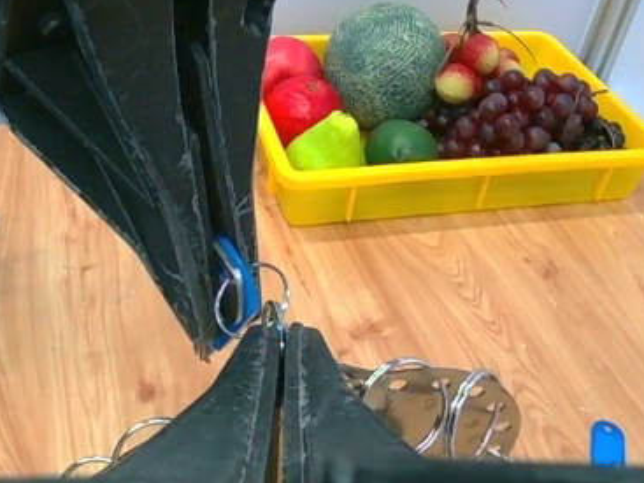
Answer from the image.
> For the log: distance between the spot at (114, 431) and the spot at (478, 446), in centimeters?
Somewhere around 23.4 cm.
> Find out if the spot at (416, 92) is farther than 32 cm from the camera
yep
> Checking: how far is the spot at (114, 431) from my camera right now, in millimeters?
Close to 470 mm.
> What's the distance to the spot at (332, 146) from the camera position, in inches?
The depth is 24.4 in.
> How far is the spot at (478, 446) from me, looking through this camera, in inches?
Looks like 19.4 in.
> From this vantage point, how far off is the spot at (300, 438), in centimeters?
9.0 cm from the camera.
